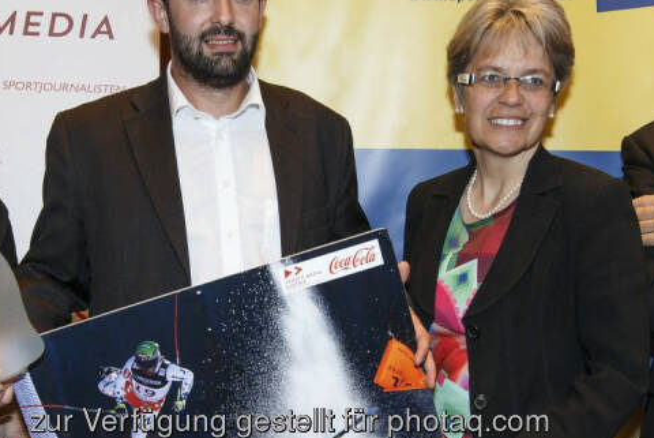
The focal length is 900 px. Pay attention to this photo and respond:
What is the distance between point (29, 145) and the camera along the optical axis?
9.28 feet

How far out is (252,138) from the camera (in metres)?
2.03

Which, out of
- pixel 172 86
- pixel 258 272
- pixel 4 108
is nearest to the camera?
pixel 258 272

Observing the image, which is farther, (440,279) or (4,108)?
(4,108)

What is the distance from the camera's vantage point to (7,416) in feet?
6.39

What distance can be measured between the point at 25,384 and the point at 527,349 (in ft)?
3.33

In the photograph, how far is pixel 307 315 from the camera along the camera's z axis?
1724 millimetres

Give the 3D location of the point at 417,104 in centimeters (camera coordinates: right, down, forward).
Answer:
(28, -35, 286)

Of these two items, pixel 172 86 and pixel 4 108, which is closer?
pixel 172 86

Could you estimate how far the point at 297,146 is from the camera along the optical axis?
2.01 meters

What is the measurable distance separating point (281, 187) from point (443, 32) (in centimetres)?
113

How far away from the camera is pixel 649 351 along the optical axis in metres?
1.90

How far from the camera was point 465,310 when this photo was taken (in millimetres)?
1912

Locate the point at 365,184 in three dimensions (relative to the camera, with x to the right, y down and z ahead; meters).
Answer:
(0.12, -0.10, 2.86)

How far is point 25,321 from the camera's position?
1.63 metres

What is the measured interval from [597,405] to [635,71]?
4.34ft

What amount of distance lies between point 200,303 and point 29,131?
4.58 feet

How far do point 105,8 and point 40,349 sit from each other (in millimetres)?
1539

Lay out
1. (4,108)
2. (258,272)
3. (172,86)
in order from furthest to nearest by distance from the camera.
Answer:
(4,108) → (172,86) → (258,272)

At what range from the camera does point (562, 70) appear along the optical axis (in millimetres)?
1972

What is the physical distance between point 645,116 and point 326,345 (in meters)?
1.52

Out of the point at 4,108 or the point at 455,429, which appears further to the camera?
the point at 4,108

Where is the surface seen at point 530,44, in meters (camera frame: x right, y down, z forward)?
(0.43, -0.36, 1.94)
